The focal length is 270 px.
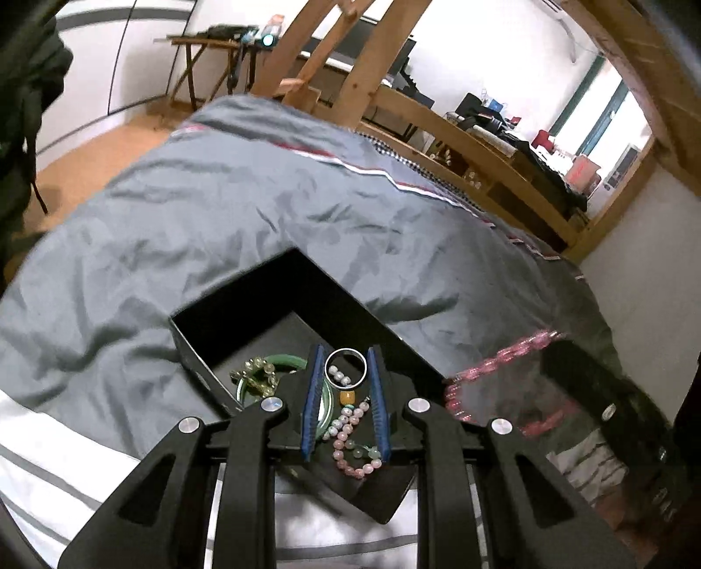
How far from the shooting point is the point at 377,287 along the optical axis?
11.49 inches

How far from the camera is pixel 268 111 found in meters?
0.42

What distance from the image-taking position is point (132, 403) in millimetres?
126

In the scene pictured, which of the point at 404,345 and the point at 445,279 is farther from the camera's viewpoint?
the point at 445,279

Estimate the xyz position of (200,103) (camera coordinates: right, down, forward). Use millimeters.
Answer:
(-1191, -1513, 1549)

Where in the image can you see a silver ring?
(345, 369)

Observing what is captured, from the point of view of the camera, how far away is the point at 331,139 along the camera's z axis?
1.502ft

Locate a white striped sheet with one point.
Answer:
[65,460]

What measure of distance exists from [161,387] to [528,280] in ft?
2.11

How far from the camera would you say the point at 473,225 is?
51.3 centimetres

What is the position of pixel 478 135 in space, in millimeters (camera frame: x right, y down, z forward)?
(634, -753, 1042)

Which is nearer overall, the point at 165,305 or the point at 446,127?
the point at 165,305

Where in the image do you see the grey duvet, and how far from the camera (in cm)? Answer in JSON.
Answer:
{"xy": [263, 209], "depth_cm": 28.9}

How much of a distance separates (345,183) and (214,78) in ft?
6.77

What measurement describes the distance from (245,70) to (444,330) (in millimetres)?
1922

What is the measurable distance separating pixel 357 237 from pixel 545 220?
3.030 ft

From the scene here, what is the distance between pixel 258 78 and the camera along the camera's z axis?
389 millimetres

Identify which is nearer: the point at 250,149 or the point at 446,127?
the point at 250,149

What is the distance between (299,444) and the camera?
0.218 feet

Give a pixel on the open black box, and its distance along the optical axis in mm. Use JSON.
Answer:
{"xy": [263, 302], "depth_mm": 215}

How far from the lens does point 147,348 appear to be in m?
0.15

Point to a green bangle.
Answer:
(287, 361)

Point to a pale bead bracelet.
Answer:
(258,371)
